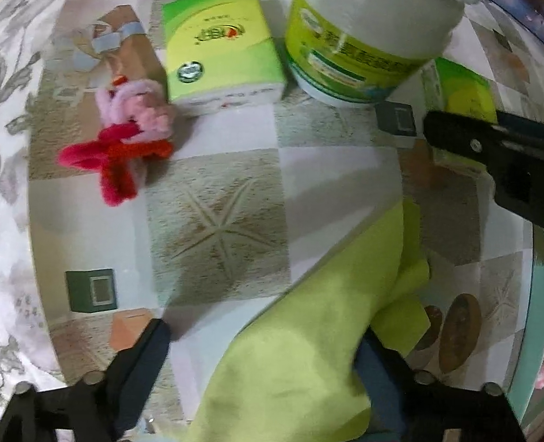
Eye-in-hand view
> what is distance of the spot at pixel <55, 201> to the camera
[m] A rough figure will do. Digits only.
0.09
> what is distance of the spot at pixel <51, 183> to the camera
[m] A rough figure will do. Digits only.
0.09
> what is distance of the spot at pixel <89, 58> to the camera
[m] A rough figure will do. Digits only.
0.10
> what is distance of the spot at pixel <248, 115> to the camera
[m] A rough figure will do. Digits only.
0.11
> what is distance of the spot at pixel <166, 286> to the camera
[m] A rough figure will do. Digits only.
0.10
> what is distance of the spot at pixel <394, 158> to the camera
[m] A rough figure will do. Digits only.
0.11
